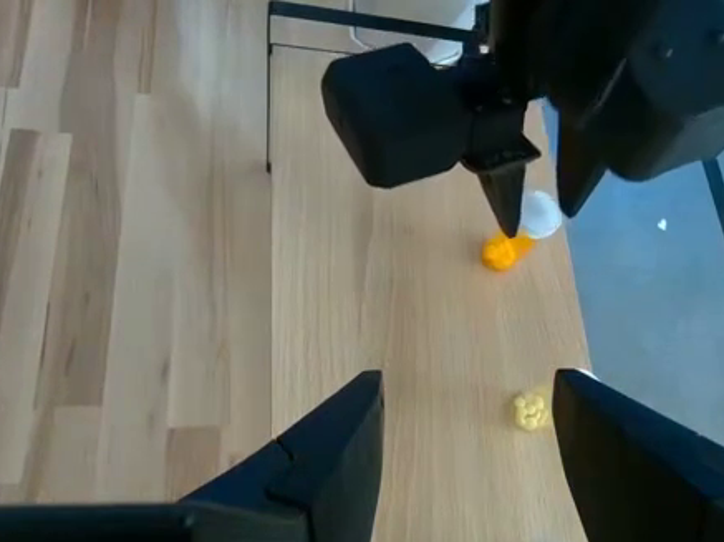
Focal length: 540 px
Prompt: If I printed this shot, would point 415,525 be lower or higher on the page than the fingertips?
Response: In the shot, point 415,525 appears lower than the fingertips.

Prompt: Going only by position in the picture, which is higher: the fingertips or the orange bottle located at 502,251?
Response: The orange bottle located at 502,251 is higher in the picture.

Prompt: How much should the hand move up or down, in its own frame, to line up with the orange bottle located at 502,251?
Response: The gripper's vertical error to the orange bottle located at 502,251, expressed in its own frame, is 35 millimetres down.

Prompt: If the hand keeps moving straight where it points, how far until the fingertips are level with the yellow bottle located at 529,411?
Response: About 173 millimetres along the axis.

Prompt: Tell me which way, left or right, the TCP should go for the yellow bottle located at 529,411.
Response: Hmm, right.

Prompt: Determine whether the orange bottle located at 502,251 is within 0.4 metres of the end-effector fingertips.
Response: yes

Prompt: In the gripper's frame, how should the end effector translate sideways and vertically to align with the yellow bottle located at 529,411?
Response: Shift 49 millimetres to the right and 115 millimetres down.

